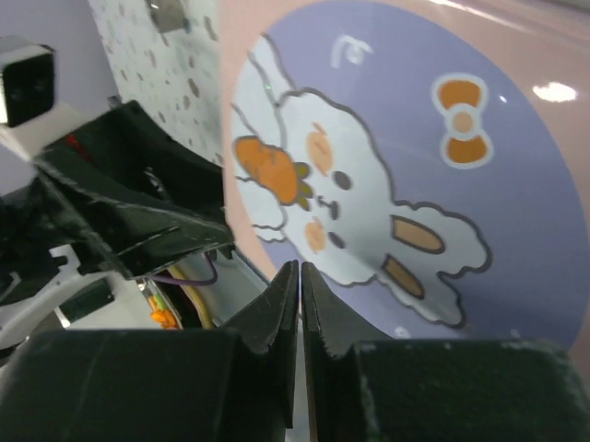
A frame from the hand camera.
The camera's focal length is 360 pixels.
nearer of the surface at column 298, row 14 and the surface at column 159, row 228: The surface at column 298, row 14
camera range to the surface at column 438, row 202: 0.111 meters
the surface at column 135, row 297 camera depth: 2.887 meters
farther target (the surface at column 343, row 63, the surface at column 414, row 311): The surface at column 414, row 311
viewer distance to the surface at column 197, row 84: 0.343 meters
